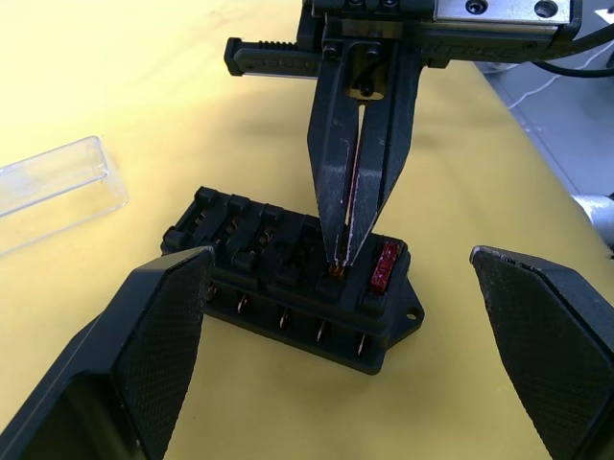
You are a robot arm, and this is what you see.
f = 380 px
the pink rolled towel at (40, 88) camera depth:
Not in this picture.
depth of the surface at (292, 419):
0.125 meters.
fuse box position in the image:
(287, 279)
